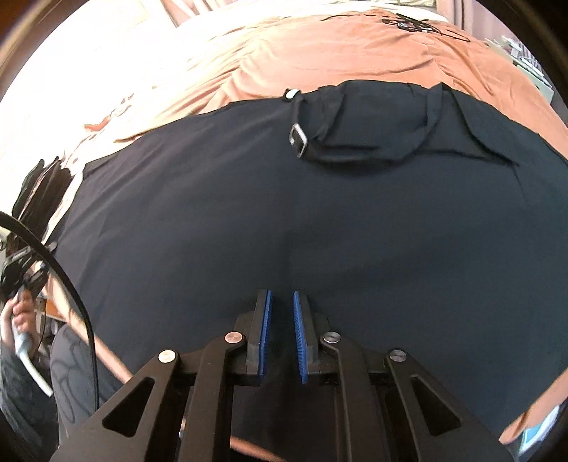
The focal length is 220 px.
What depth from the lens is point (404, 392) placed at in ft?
0.16
